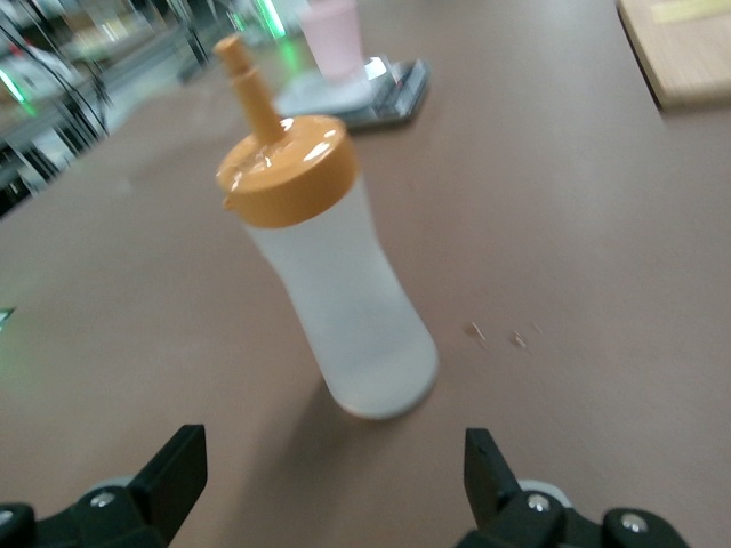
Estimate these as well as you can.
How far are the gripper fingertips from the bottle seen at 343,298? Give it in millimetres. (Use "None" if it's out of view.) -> 51
